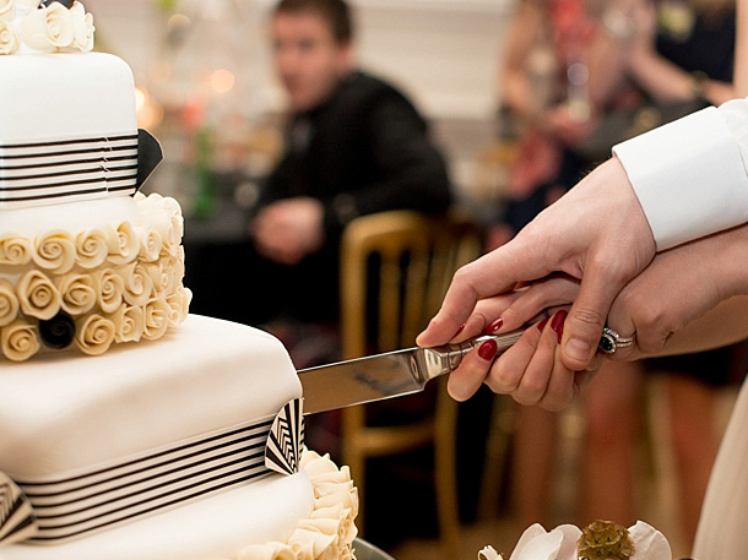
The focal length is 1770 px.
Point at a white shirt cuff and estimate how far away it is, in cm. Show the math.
Position in the image: (688, 178)
Edges: (655, 129), (721, 229)
Span in pixels = sqrt((721 - 655)**2 + (229 - 129)**2) = 120 px
Physical span ~ 8.0 cm
Depth = focal length * physical span / span in pixels = 1770 * 8.0 / 120 = 118.0 cm
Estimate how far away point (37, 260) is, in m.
1.09
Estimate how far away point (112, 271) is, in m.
1.11
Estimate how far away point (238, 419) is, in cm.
114.2
